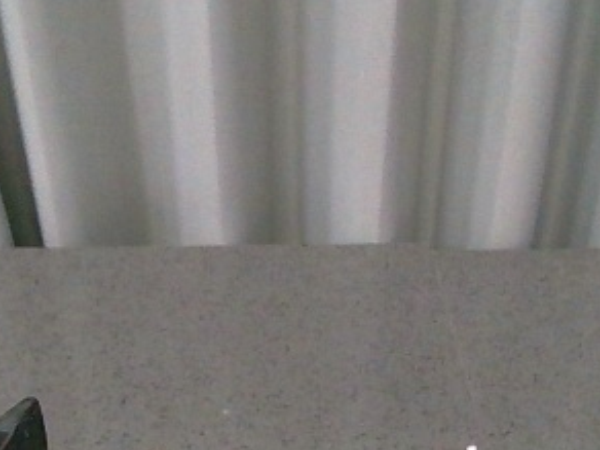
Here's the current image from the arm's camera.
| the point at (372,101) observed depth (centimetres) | 63.3 |
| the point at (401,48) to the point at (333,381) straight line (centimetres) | 25.3 |
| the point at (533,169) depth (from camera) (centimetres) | 66.8 |
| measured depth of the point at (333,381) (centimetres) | 53.9 |
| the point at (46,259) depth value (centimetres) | 67.2 |
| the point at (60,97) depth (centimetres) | 63.5 |
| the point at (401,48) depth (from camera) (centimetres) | 61.5 |
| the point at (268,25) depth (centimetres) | 64.1 |
